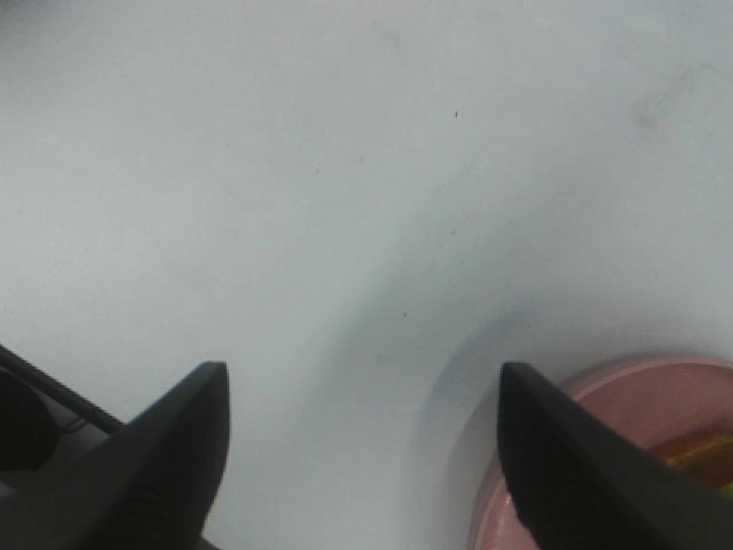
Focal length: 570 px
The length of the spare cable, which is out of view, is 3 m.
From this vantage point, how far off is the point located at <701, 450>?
28.6 cm
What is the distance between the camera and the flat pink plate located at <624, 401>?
29.8 cm
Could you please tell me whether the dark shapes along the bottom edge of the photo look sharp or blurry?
They look blurry and out of focus.
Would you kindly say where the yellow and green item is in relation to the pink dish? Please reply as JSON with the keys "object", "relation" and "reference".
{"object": "yellow and green item", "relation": "in", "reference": "pink dish"}
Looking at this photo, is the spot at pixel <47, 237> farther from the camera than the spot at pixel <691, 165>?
nope
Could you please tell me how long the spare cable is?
The spare cable is 3 m long.
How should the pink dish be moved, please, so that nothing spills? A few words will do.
Keep it level and move slowly.
